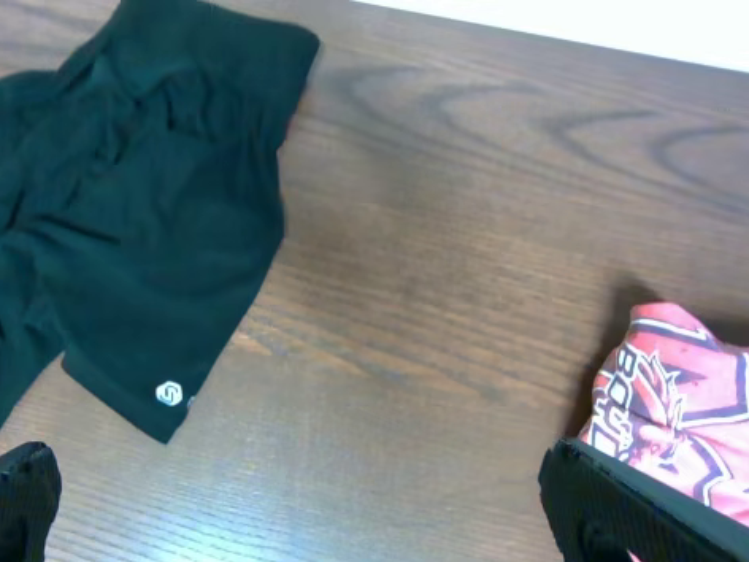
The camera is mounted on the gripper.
tool tip to the small white logo near 169,389 along axis:
236 mm.
the red cloth near 699,418 approach depth from the gripper tips:
196 mm.
the small white logo near 169,389 offset from gripper (L/R):
Left: 98 mm.
sideways alignment to the red cloth near 699,418:
Right: 264 mm.
